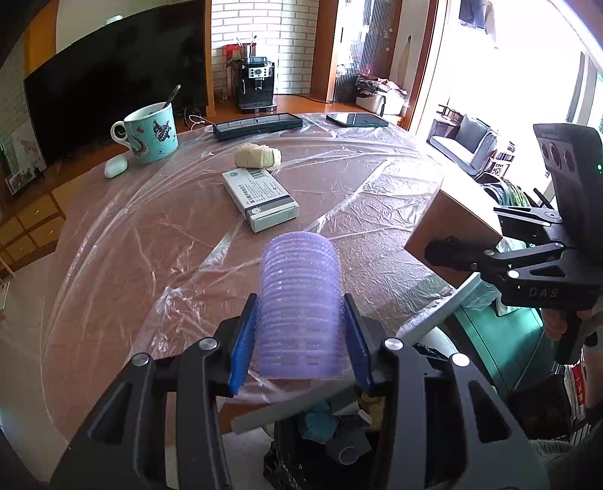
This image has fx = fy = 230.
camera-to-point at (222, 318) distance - 6 inches
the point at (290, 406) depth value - 4 inches
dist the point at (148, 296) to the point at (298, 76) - 76 inches
